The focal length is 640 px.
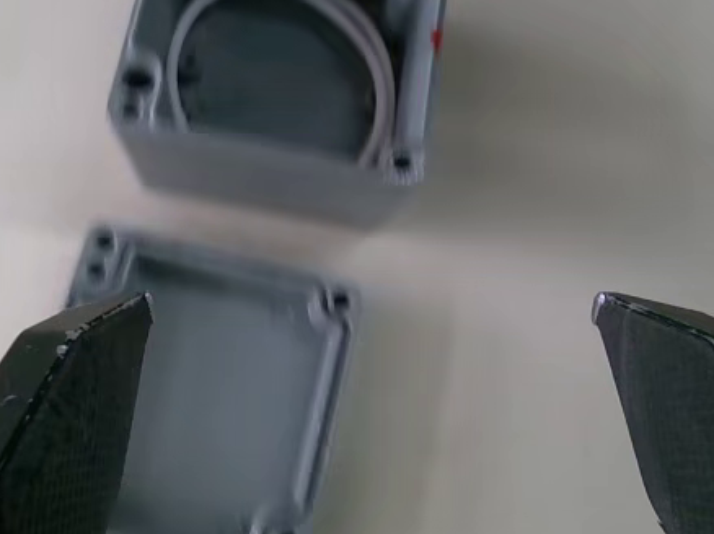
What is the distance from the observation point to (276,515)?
16.3 centimetres

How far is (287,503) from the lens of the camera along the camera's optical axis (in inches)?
6.47

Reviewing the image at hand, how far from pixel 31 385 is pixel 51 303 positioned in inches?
4.51

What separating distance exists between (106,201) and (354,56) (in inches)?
3.31

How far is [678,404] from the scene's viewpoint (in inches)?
3.25

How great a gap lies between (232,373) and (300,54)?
0.095m

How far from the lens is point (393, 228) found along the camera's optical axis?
0.630 ft

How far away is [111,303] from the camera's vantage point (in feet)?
0.298

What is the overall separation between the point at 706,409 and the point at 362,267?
119 millimetres

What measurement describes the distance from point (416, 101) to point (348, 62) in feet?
0.124

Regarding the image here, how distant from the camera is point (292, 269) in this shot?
181 millimetres

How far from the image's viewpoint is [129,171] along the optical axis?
0.182m

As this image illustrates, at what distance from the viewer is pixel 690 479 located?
0.080 meters

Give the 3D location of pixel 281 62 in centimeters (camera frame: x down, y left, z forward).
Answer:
(-6.1, 2.3, 18.9)

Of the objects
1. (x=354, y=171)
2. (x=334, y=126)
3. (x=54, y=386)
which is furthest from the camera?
(x=334, y=126)

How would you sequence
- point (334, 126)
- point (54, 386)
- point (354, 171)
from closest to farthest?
point (54, 386), point (354, 171), point (334, 126)

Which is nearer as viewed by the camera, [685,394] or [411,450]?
[685,394]

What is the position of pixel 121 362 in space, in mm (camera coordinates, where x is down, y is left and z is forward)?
(13, 32, 86)

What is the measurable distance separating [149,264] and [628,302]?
0.123 meters

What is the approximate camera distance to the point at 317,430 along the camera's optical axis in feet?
0.558

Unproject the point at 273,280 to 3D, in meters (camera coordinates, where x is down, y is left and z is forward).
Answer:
(0.004, 0.023, 0.178)

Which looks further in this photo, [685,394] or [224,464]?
[224,464]

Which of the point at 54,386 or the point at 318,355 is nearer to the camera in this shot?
the point at 54,386
